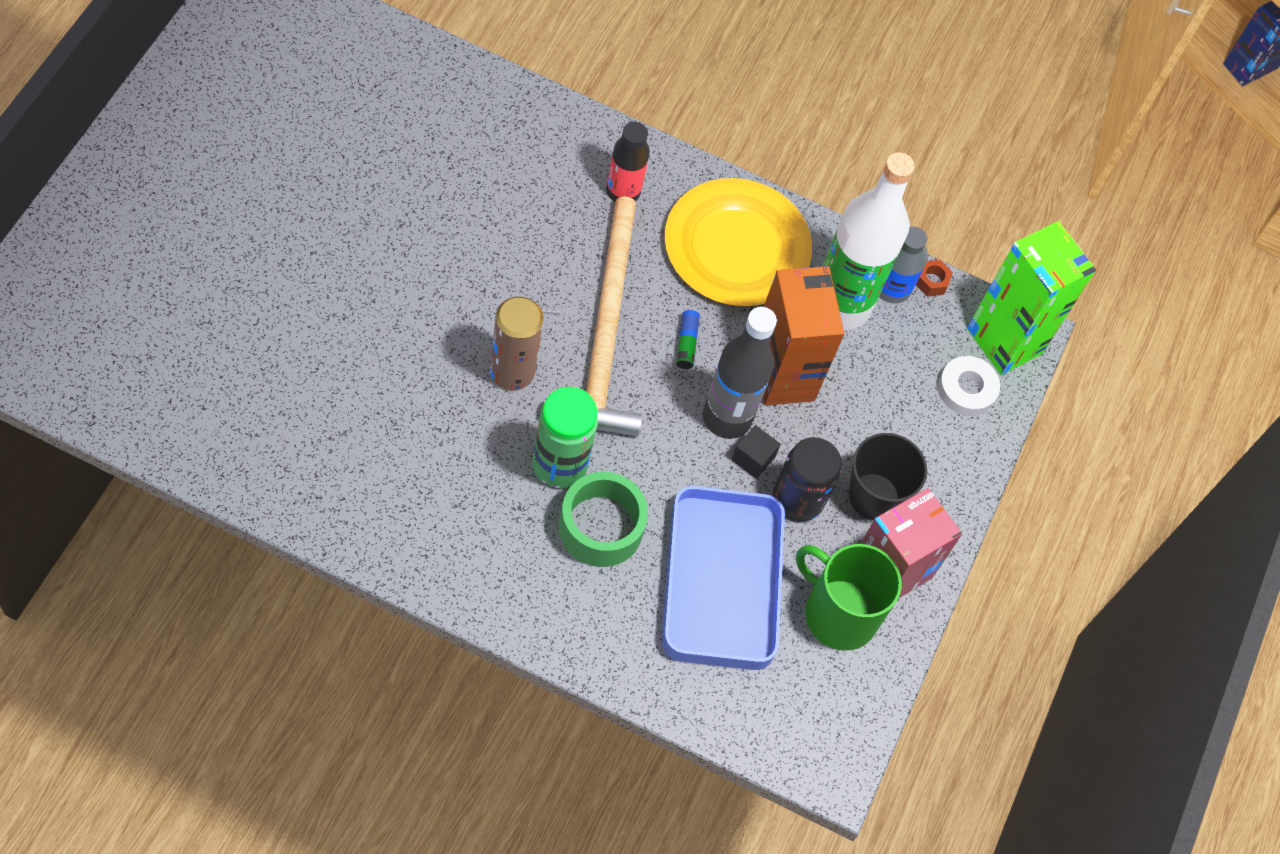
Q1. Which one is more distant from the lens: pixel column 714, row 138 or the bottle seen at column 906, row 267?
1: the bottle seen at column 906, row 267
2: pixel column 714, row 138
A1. 2: pixel column 714, row 138

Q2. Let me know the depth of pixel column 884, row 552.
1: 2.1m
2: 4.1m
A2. 1: 2.1m

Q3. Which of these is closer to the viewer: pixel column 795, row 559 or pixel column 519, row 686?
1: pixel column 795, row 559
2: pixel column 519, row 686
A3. 1: pixel column 795, row 559

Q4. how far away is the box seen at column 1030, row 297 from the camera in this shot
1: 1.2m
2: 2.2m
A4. 2: 2.2m

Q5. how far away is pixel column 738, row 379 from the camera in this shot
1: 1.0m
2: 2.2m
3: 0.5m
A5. 2: 2.2m

